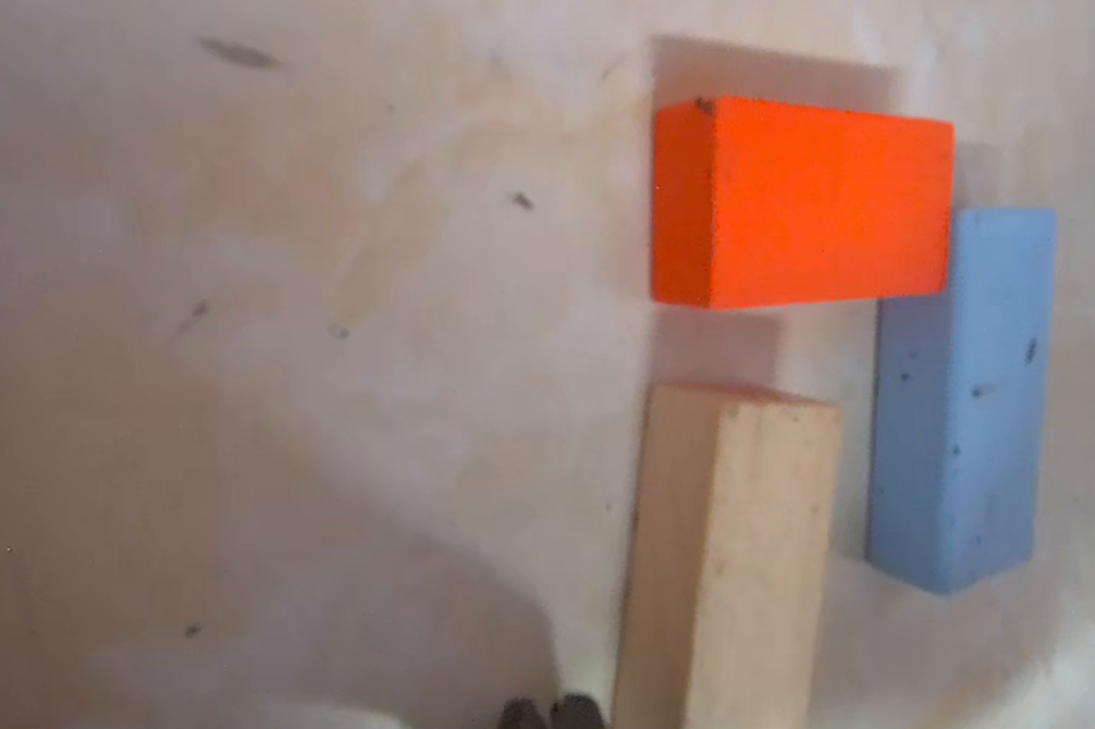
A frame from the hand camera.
Operator: Is the matte light blue block at (962, 343)'s width under 6 cm?
Robot: Yes.
Operator: Measure longest side of the matte light blue block at (962, 343). Give it in cm.
Robot: 5.8
Operator: I'd like the distance from the camera to the grainy wooden block at (738, 456). Give it in cm.
Robot: 9.3
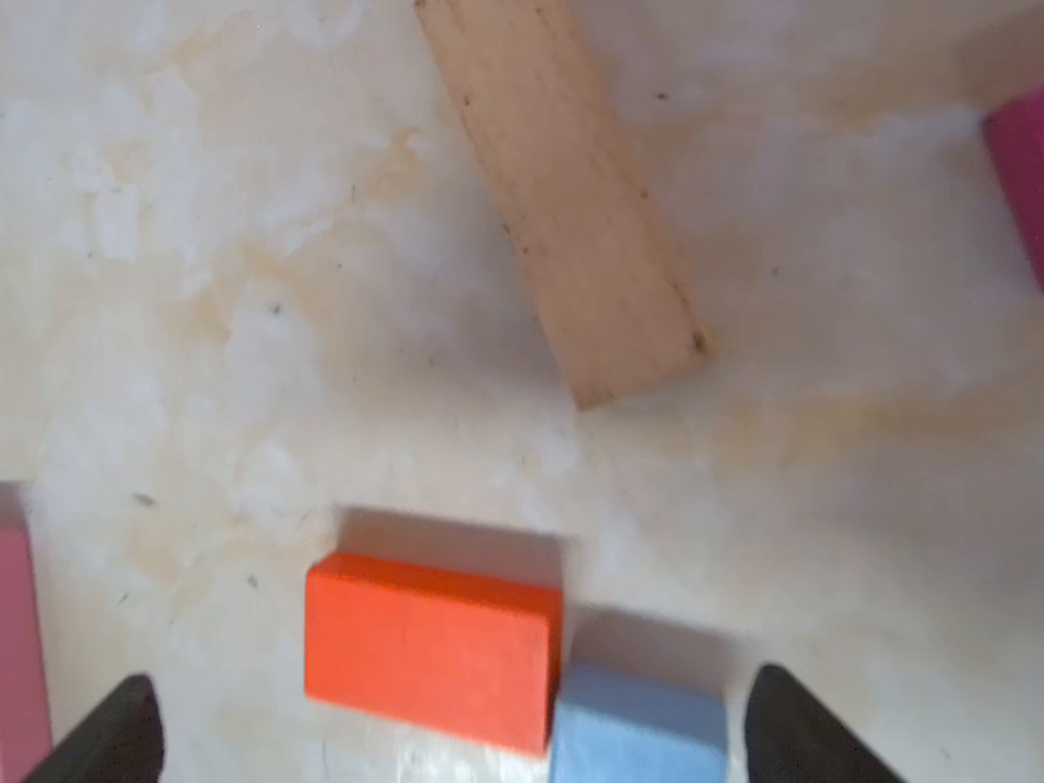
Operator: Measure longest side of the orange-red block at (436, 650). Give it in cm.
Robot: 5.0
Operator: I'd like the distance from the camera to the orange-red block at (436, 650). Give it in cm.
Robot: 13.0
